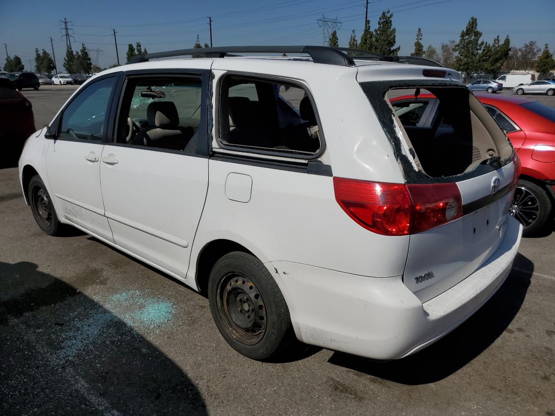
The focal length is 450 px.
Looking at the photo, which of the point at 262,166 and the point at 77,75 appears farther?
the point at 77,75

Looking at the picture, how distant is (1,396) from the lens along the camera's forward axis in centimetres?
250

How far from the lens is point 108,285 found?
3.85 m

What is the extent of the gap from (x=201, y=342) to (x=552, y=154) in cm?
410

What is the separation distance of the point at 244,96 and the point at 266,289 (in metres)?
1.71

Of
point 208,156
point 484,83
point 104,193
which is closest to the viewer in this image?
point 208,156

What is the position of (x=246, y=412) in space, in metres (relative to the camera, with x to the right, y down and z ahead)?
(-0.17, 1.11, 2.42)

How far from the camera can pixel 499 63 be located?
59.7 m

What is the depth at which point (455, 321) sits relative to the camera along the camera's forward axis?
2393 millimetres

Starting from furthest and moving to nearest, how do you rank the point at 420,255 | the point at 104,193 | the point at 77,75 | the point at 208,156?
1. the point at 77,75
2. the point at 104,193
3. the point at 208,156
4. the point at 420,255

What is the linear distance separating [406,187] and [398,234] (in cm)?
23

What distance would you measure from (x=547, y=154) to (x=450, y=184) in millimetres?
3212

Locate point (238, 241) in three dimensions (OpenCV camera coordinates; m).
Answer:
(-0.22, 0.19, 2.58)

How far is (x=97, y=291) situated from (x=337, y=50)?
8.94ft

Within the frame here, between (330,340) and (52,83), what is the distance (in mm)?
76356

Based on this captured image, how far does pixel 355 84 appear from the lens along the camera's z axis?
7.41 ft

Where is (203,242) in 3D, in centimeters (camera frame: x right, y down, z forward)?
(-47, 22, 285)

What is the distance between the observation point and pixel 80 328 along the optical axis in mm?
3193

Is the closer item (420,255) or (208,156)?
(420,255)

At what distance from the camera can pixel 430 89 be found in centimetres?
291

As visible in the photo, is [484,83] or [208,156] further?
[484,83]

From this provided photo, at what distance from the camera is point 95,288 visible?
3.79 meters

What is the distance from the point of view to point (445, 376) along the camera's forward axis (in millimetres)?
2707
